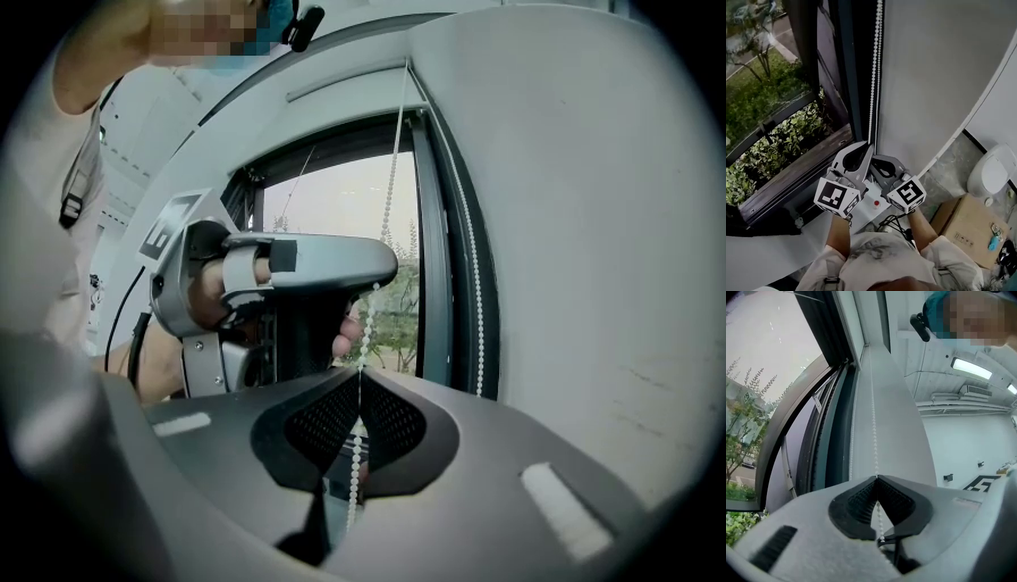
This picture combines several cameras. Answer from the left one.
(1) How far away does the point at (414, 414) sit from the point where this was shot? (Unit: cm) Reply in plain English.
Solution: Looks like 6.1 centimeters.
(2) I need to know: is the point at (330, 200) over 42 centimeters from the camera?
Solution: yes
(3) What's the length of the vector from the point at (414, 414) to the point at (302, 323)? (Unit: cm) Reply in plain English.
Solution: approx 9.0 centimeters
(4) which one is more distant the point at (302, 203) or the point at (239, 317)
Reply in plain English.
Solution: The point at (302, 203) is the farther one.
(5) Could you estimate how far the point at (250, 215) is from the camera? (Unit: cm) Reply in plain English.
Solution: The depth is 60.5 centimeters.
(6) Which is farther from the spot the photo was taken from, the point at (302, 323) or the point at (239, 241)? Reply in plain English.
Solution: My answer is the point at (302, 323).
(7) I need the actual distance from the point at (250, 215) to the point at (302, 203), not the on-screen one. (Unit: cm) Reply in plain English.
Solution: About 25.1 centimeters apart.
